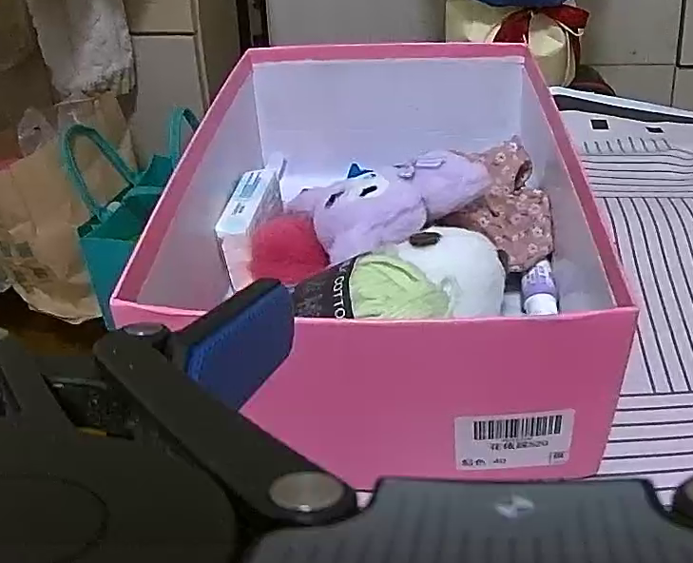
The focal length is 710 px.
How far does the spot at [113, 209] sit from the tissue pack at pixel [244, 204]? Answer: I'd say 78.5 cm.
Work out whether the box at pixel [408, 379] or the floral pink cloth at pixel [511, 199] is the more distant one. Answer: Looks like the floral pink cloth.
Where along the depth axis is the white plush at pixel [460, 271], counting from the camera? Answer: 34.4 cm.
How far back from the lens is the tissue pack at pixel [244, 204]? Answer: The tissue pack at pixel [244, 204] sits about 43.8 cm away.
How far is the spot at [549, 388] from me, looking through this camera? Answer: 27.2 cm from the camera.
